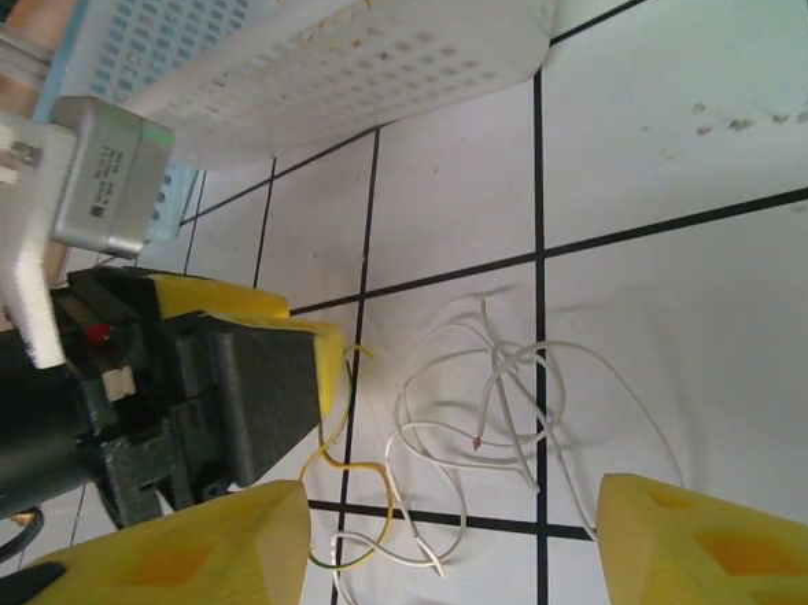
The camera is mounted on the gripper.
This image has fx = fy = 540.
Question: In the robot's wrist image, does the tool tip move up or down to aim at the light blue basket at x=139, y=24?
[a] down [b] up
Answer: [b] up

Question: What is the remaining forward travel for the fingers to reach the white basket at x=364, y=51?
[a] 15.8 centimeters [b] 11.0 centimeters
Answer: [a] 15.8 centimeters

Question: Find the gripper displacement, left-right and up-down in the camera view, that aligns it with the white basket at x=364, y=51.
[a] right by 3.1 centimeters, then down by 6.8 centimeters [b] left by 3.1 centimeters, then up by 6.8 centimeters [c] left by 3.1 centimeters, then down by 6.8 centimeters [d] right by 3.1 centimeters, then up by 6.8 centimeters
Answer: [b] left by 3.1 centimeters, then up by 6.8 centimeters

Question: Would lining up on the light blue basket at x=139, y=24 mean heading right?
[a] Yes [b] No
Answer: [b] No

